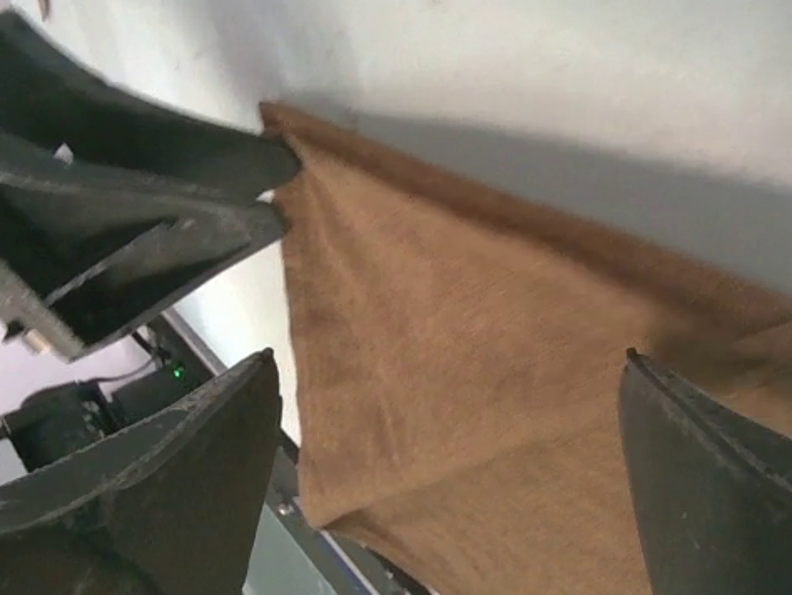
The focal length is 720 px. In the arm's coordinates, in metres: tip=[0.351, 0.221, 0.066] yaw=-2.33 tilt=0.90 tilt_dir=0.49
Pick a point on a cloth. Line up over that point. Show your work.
Cloth: pixel (477, 303)
Where the gripper would land: (599, 278)
Error right in the image ≈ -0.043 m
Error up in the image ≈ -0.032 m
Image right, in the arm's axes = (cos(yaw), sin(yaw)) = (cos(-2.33), sin(-2.33)) = (-0.688, -0.725)
Image up, in the arm's axes = (-sin(yaw), cos(yaw)) = (0.725, -0.688)
Move = error right × image right + error up × image up = -0.043 × (-0.688, -0.725) + (-0.032) × (0.725, -0.688) = (0.006, 0.053) m
Target = tip + move = (0.351, 0.221) + (0.006, 0.053) = (0.357, 0.274) m
Distance to move = √(0.006² + 0.053²) = 0.053 m
Already lined up (within 0.02 m)? 0.053 ≥ 0.02, so no
